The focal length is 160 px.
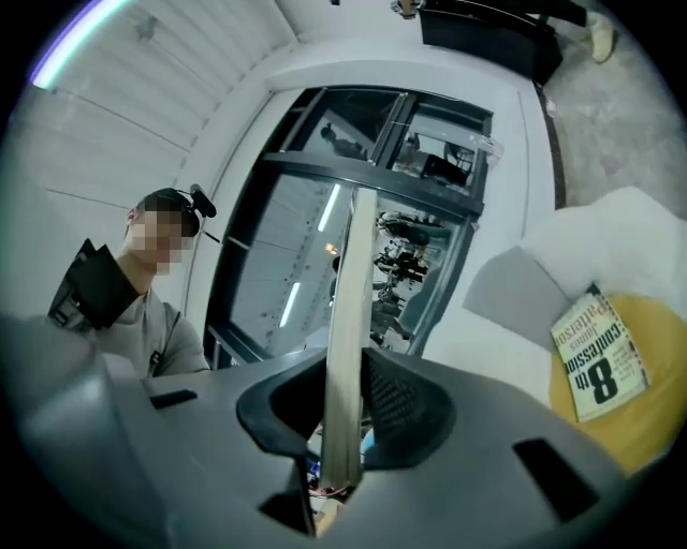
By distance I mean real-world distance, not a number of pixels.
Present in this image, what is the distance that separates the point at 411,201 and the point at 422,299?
0.745 meters

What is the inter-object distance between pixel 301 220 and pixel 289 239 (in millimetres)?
453

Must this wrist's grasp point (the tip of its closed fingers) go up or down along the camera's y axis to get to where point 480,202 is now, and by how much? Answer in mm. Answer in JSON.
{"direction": "up", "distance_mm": 425}

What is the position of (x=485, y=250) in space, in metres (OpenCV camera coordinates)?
(0.581, -0.088, 0.581)

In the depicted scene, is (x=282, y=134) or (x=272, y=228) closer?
(x=282, y=134)

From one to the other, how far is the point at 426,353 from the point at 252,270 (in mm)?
2779

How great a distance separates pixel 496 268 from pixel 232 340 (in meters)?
1.769

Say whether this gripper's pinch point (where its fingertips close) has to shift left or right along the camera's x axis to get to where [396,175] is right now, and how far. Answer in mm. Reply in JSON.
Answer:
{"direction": "right", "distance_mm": 255}

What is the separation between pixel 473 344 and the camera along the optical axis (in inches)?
13.90

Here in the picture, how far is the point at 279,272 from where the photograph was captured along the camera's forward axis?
3143 millimetres

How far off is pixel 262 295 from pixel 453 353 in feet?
10.713

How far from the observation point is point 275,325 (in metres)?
3.715

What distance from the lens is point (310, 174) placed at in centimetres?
109.2

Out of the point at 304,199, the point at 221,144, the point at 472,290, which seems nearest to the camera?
the point at 472,290

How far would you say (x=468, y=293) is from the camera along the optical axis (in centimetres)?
42.7

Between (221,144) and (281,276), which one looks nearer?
(221,144)

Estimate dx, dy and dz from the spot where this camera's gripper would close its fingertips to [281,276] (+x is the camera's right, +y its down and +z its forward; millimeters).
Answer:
(-1485, 64, 3154)

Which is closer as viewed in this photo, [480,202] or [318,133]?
[480,202]

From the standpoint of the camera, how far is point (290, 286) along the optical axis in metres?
3.711

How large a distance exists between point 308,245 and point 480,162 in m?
3.340

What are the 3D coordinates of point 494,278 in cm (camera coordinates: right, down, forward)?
(40.5, 2.2, 37.1)

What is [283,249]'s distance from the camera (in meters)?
2.978

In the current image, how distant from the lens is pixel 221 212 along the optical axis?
110.8 centimetres

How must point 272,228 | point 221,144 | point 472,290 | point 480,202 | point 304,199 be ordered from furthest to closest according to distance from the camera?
point 304,199 > point 272,228 > point 221,144 > point 480,202 > point 472,290

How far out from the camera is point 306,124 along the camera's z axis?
1.012 m

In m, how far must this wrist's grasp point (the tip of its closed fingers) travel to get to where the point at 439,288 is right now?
0.869

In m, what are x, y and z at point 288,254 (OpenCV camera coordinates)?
(-1.305, -0.328, 3.159)
